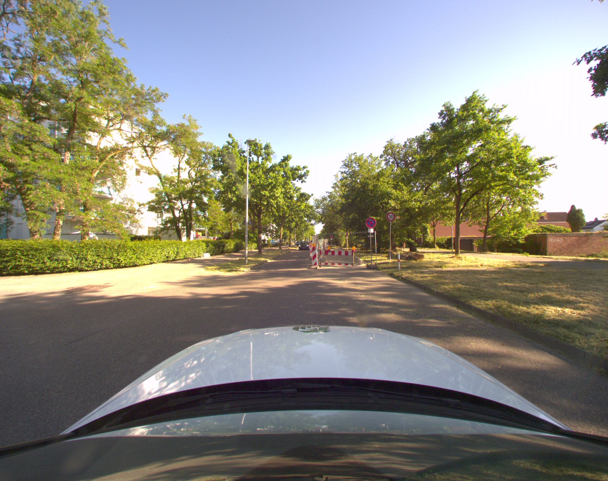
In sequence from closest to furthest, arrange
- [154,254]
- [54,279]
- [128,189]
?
[54,279], [154,254], [128,189]

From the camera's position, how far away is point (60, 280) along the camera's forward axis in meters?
9.56

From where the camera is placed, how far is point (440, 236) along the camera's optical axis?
1456 inches

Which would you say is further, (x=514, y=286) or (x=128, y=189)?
(x=128, y=189)

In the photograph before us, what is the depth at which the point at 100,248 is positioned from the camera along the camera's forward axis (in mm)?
11709

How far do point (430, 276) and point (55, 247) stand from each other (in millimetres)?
16633

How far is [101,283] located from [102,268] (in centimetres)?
463

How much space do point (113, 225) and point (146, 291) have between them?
42.7 feet

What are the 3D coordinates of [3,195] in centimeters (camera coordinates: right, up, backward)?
(-1954, 275, -1460)

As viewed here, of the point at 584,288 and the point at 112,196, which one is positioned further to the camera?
the point at 112,196

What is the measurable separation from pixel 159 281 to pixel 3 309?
13.3ft

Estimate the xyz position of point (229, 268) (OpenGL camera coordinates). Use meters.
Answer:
(-4.56, -1.69, -13.09)

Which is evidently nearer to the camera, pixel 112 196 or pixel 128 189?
pixel 112 196

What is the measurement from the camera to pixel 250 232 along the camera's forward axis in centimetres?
3850

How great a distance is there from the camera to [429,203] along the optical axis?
1980 cm

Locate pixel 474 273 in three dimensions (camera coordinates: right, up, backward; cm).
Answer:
(680, -137, -929)

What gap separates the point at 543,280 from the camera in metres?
7.13

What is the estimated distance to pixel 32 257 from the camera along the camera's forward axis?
10.2 m

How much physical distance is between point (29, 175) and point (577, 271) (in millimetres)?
27815

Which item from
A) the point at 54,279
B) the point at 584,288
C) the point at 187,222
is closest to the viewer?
the point at 584,288

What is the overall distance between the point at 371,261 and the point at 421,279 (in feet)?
23.9

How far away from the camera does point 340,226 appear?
5363 centimetres

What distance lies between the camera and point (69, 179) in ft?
43.9
